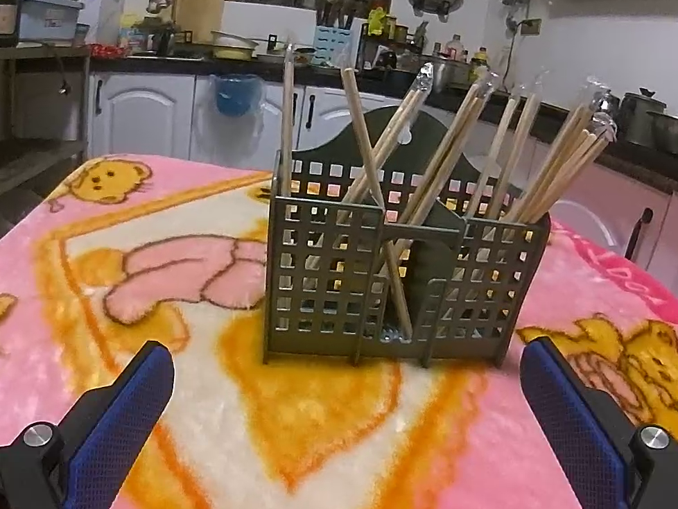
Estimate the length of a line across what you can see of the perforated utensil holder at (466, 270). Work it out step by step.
Actual size ≈ 16.0 cm
Edge pixels: (404, 358), (410, 130)
Size in pixels = √((410 - 404)² + (358 - 130)²) = 228 px
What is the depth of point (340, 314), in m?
0.261
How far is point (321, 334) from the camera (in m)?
0.266
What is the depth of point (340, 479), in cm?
18.4
